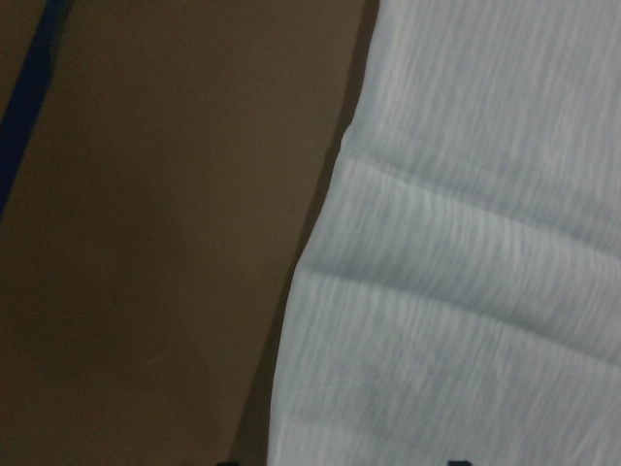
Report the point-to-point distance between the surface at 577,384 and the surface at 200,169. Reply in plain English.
The segment joining the surface at 577,384 and the surface at 200,169 has a length of 17.0 cm.
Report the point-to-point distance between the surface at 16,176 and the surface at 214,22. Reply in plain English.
The segment joining the surface at 16,176 and the surface at 214,22 has a length of 8.4 cm.
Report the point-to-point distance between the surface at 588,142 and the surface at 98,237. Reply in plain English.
The segment joining the surface at 588,142 and the surface at 98,237 has a length of 19.1 cm.
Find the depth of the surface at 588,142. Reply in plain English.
The camera is separated from the surface at 588,142 by 18.3 cm.
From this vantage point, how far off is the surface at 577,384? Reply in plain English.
The surface at 577,384 lies at roughly 18.2 cm from the camera.
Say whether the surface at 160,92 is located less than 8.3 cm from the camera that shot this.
no
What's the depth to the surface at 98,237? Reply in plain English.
Along the camera's viewing axis, the surface at 98,237 is 15.1 cm out.
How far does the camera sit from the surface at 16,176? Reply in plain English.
The camera sees the surface at 16,176 at a depth of 14.7 cm.
